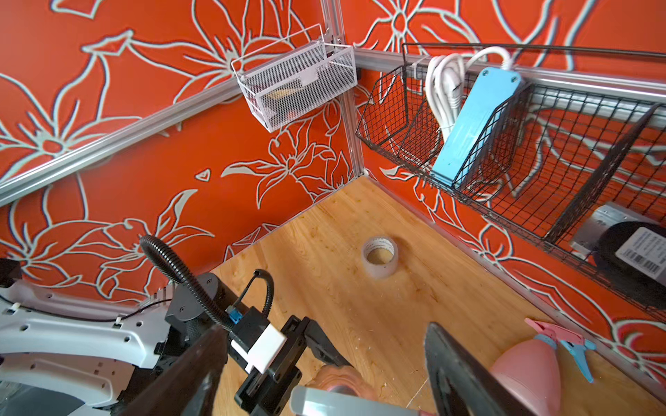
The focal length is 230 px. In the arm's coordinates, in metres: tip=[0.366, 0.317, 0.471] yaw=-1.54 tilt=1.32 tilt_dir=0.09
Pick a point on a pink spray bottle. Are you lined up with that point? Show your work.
Pink spray bottle: at (526, 370)
Spot straight below the gripper: below the image
Offset right in the image ≈ 0.226 m
Offset up in the image ≈ 0.074 m
Image right, in the arm's axes = (cos(yaw), sin(yaw)) = (cos(-1.54), sin(-1.54)) = (0.031, -1.000)
Image up, in the arm's axes = (-sin(yaw), cos(yaw)) = (1.000, 0.031)
Move = offset right * image right + offset up * image up = 0.226 * (0.031, -1.000) + 0.074 * (1.000, 0.031) = (0.081, -0.224) m
Target = tip + move = (0.366, 0.317) + (0.081, -0.224) = (0.447, 0.093) m
Length of the move = sqrt(0.081^2 + (-0.224)^2) = 0.238 m
Lined up (within 0.02 m)? 0.238 >= 0.02, so no
